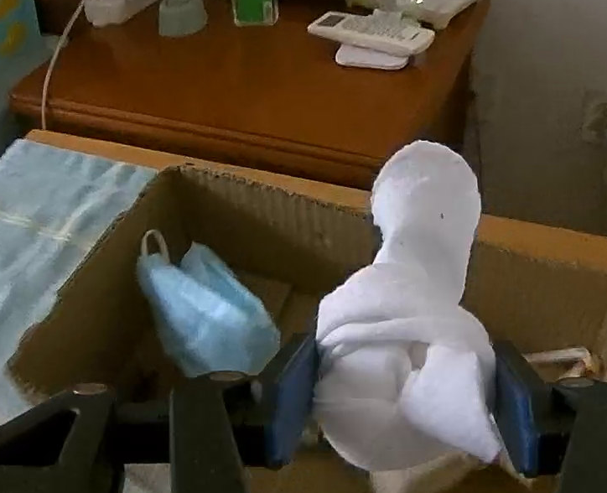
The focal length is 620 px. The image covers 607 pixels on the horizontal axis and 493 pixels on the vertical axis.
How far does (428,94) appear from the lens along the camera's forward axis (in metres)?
0.584

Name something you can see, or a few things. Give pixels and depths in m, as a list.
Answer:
- blue face mask (202, 313): 0.249 m
- rolled white sock (416, 329): 0.131 m
- open cardboard box (89, 294): 0.269 m
- wooden nightstand (256, 95): 0.599 m

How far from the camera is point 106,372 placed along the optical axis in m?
0.285

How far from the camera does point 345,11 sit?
0.723m

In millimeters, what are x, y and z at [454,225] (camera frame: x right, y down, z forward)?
(39, -5, 161)

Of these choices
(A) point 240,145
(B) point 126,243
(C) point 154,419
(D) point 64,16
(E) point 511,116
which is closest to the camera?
(C) point 154,419

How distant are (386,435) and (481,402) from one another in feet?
0.072

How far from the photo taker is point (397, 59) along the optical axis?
60.9cm

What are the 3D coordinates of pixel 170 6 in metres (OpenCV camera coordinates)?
(-0.167, -0.282, 0.702)

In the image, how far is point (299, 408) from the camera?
4.53 inches

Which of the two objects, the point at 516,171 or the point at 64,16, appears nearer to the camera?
the point at 64,16

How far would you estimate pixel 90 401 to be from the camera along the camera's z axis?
0.091 meters

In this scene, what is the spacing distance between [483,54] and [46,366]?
76.6 centimetres

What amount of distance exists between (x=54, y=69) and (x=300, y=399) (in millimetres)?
689

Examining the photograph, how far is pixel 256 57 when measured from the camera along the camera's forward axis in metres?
0.654

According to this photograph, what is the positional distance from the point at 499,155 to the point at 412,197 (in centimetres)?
83.9

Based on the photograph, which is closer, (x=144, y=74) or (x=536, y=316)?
(x=536, y=316)

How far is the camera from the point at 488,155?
95.0cm
